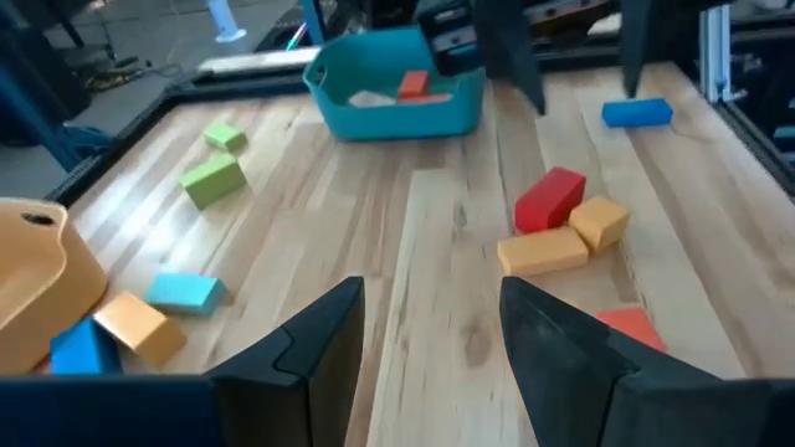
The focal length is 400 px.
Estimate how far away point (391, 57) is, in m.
0.525
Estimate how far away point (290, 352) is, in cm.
6.5
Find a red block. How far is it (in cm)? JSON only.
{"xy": [548, 199], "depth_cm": 32.0}
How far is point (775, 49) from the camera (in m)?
0.482
